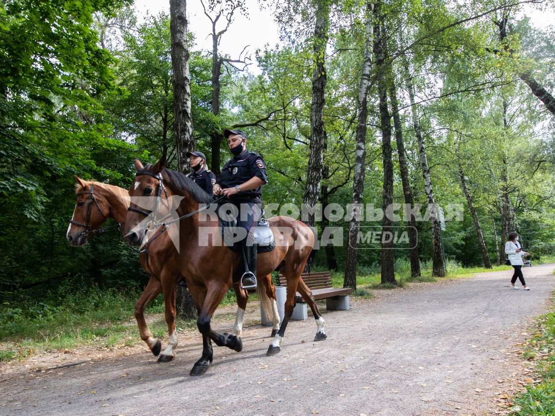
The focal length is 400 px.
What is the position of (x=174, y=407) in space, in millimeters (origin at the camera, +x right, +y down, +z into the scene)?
(-1053, 2050, 4017)

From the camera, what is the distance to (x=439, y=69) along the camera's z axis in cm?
1630

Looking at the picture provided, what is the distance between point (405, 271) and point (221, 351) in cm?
1909

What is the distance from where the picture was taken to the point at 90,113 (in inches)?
717

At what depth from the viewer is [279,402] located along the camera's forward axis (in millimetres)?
4015

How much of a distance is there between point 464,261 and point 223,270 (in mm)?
39064

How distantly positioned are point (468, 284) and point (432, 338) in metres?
11.2

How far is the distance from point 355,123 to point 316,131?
6.10m

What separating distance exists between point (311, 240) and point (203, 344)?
3.09 metres

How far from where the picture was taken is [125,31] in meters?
22.9

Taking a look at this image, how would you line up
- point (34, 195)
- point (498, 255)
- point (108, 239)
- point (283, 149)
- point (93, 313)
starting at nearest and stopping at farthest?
point (34, 195), point (93, 313), point (108, 239), point (283, 149), point (498, 255)

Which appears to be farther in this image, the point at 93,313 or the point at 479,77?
the point at 479,77

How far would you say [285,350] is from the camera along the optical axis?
21.1 feet

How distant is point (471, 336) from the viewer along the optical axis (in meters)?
6.66

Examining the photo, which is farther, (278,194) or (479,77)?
(278,194)

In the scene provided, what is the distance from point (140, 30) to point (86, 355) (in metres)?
17.5

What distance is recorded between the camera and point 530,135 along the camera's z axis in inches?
1148

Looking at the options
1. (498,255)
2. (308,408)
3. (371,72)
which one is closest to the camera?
(308,408)

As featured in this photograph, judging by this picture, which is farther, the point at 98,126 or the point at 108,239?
the point at 108,239

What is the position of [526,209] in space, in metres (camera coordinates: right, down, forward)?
(25.74, 0.17, 40.17)

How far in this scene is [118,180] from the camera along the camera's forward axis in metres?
17.0

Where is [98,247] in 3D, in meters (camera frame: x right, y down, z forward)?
(-7.60, 1.73, 17.13)

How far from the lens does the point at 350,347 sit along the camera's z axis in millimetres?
6352
